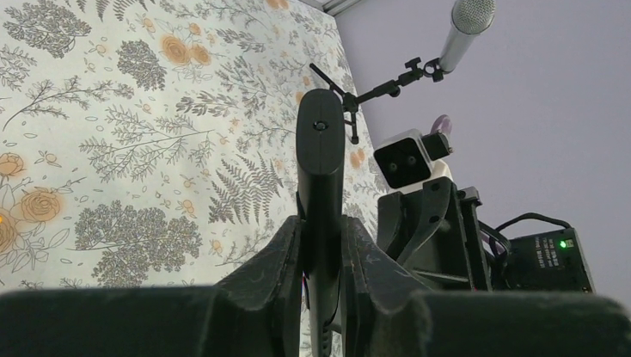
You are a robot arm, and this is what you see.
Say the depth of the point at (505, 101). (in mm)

738 millimeters

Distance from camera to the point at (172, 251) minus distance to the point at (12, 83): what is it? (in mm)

76 millimeters

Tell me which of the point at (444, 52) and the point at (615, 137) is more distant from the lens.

the point at (615, 137)

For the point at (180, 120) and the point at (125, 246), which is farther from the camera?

the point at (180, 120)

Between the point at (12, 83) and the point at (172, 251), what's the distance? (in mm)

206 millimeters

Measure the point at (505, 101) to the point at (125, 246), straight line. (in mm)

722 millimeters

